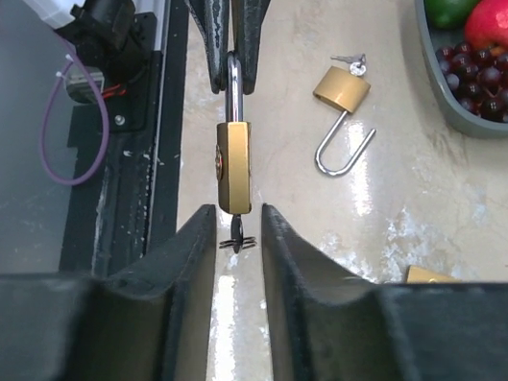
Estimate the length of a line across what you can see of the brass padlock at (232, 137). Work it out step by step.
Actual size ≈ 5.8 cm
Opposite edges: (231, 53), (233, 214)
Apparent size = √((233 − 231)² + (214 − 53)²) = 161 px
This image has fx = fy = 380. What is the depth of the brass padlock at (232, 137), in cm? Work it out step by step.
Depth = focal length × actual size ÷ apparent size = 380 × 5.8 ÷ 161 = 13.7 cm
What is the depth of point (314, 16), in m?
0.530
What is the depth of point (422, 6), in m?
0.430
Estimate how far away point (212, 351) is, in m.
0.411
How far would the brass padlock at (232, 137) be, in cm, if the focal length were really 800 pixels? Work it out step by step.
Depth = focal length × actual size ÷ apparent size = 800 × 5.8 ÷ 161 = 28.8 cm
